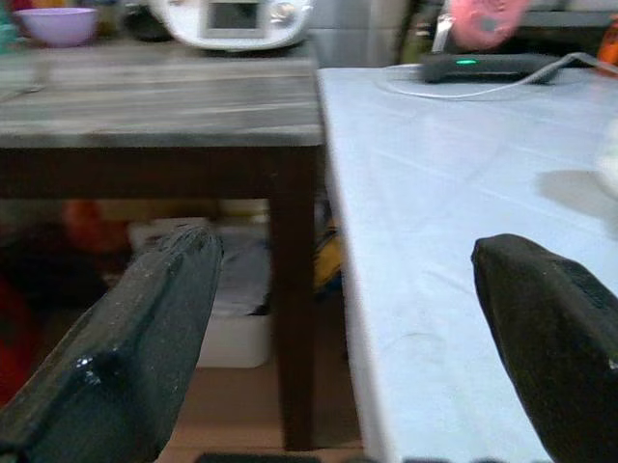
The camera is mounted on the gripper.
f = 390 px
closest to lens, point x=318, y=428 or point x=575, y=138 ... point x=575, y=138
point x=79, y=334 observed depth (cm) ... 6.1
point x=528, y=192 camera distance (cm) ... 28.4
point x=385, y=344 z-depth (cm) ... 16.6
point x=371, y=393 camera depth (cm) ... 15.7
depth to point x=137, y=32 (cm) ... 88.0
